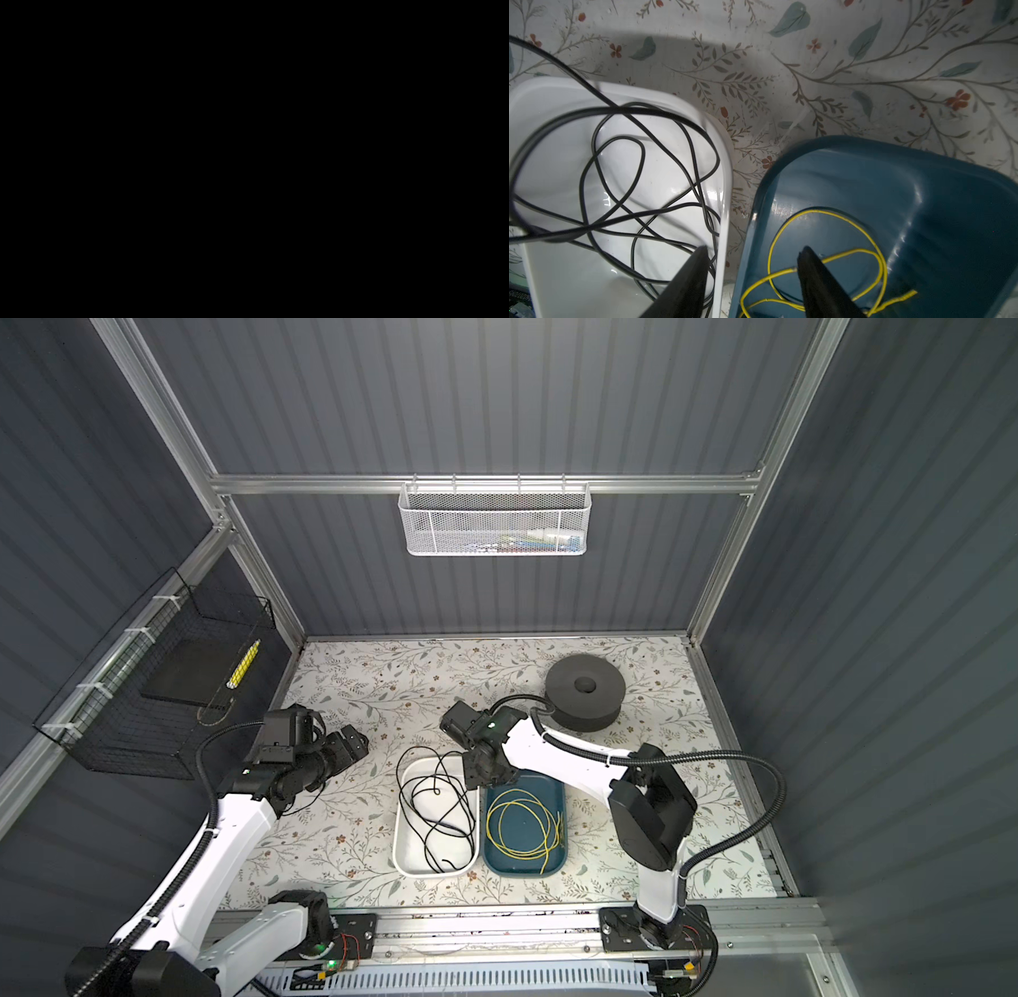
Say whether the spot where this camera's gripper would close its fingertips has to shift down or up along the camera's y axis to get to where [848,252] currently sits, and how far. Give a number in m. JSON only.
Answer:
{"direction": "down", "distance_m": 0.045}

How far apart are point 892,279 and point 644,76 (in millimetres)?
309

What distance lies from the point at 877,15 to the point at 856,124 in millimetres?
79

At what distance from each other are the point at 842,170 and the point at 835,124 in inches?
1.62

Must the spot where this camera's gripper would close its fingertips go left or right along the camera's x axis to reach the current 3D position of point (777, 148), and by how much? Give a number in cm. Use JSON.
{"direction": "right", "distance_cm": 2.2}

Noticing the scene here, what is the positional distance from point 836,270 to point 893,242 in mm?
62

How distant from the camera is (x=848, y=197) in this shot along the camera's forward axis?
0.17 meters

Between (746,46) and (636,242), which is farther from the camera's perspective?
(636,242)

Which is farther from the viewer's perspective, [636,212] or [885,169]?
[636,212]

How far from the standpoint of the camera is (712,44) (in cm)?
15.5

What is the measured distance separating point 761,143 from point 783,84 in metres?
0.05

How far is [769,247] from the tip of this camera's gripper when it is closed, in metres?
0.11

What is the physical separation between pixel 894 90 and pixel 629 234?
0.30 metres

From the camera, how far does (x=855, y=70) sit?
0.15 m

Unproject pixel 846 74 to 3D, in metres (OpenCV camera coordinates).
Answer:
(0.077, -0.063, 0.150)

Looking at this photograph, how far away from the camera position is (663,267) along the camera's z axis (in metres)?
0.22

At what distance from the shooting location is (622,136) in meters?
0.18

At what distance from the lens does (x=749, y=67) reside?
0.512 feet

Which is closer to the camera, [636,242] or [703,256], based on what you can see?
[703,256]

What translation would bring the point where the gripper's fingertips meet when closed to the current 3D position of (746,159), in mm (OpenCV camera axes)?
(-7, -46, 81)

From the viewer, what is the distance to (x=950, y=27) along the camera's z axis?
0.445 ft

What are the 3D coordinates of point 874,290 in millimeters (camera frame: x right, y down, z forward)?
(130, 135, 190)

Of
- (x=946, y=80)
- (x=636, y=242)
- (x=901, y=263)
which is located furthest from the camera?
(x=636, y=242)

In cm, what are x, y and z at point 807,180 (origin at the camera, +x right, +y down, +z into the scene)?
(5.1, 2.3, 17.3)

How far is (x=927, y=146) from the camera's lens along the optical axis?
15.6 centimetres

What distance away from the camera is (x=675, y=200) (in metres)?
0.19

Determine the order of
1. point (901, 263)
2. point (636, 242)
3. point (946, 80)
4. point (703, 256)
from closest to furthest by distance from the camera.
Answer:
1. point (703, 256)
2. point (946, 80)
3. point (901, 263)
4. point (636, 242)
